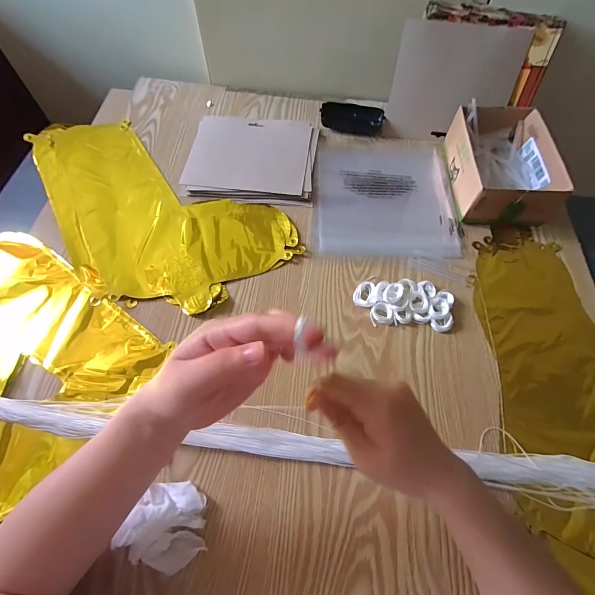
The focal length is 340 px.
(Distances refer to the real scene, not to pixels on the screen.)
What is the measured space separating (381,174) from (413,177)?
53 millimetres

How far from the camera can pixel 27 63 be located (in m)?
0.84

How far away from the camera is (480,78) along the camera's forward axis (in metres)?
0.57

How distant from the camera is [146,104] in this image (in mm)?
651

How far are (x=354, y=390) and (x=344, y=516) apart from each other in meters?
0.19

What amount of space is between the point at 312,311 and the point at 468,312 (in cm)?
20.5

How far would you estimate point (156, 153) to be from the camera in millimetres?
592

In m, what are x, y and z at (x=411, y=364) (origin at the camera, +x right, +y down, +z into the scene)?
(0.138, 0.081, 0.417)

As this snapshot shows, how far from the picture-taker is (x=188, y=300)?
45.2 centimetres

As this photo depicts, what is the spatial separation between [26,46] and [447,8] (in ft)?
3.10

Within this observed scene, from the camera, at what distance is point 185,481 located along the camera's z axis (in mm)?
353

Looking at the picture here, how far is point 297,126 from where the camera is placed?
608mm

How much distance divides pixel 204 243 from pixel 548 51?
0.61 meters

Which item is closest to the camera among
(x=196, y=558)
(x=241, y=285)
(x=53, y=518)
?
(x=53, y=518)

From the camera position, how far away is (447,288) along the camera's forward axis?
467 millimetres

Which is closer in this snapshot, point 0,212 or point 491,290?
point 491,290

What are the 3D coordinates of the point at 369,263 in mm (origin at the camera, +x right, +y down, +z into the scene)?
(101, -48, 486)

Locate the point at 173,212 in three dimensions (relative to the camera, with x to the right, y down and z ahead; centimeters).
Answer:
(-18.9, -13.0, 52.6)

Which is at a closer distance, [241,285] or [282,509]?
[282,509]

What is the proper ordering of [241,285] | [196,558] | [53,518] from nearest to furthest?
[53,518] → [196,558] → [241,285]

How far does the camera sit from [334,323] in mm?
444

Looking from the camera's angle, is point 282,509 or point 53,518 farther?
point 282,509

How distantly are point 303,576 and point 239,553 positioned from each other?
6.4cm
